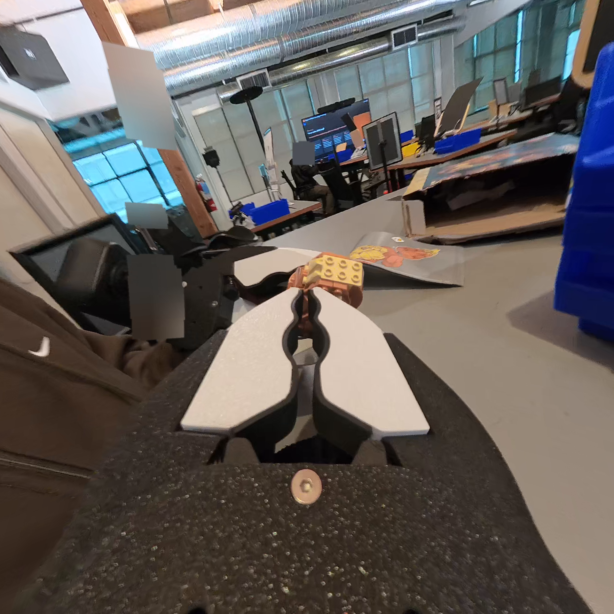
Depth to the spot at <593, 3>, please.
37.7 cm
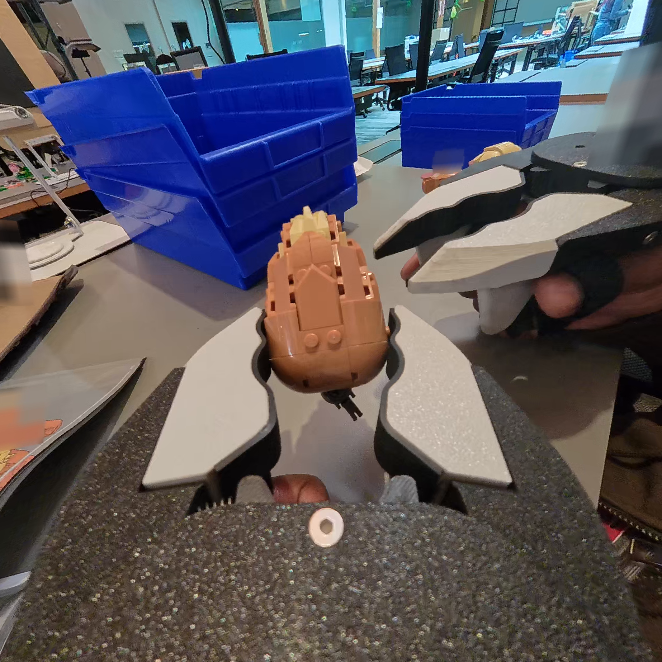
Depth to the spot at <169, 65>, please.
251.2 cm
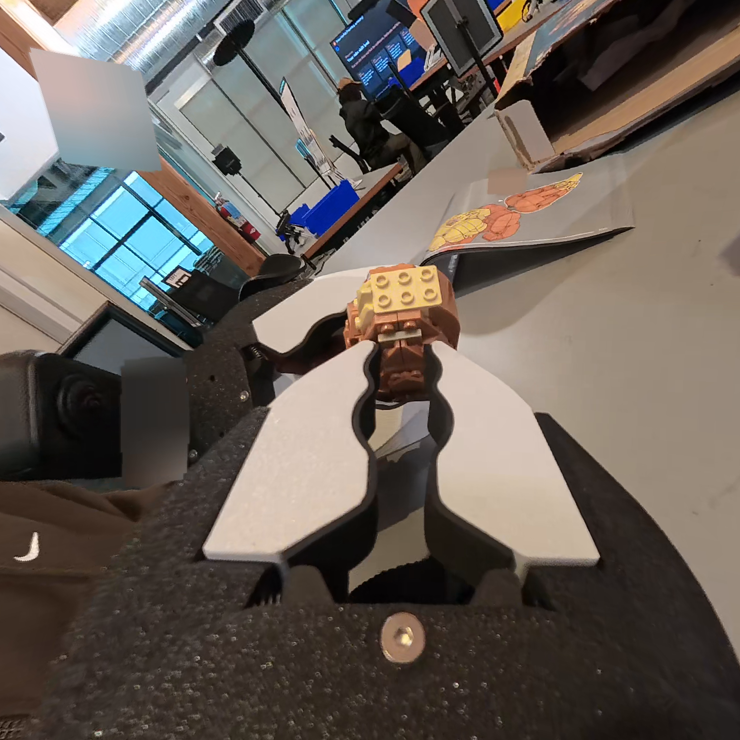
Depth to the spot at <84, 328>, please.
77.4 cm
